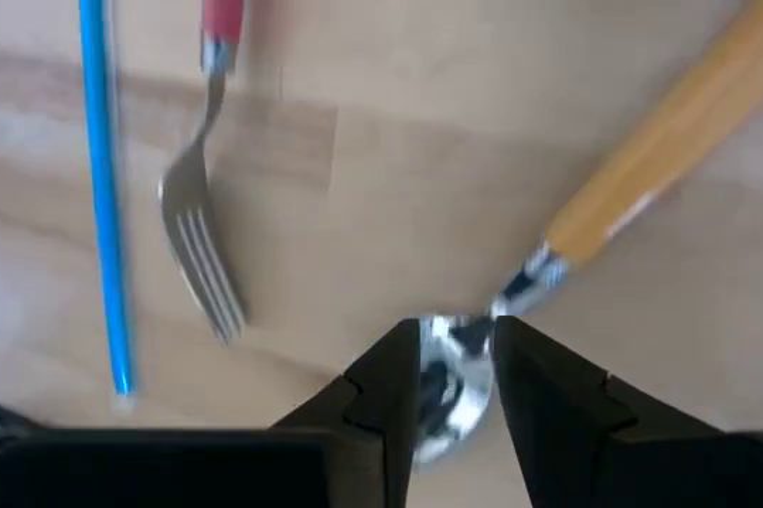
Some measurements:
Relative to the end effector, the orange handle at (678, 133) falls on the right.
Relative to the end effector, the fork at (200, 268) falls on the left.
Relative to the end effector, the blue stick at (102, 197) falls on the left.
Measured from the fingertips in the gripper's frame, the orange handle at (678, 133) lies 5.5 centimetres right, 4.5 centimetres up and 2.0 centimetres forward.
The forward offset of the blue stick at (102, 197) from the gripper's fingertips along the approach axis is 8.0 centimetres.
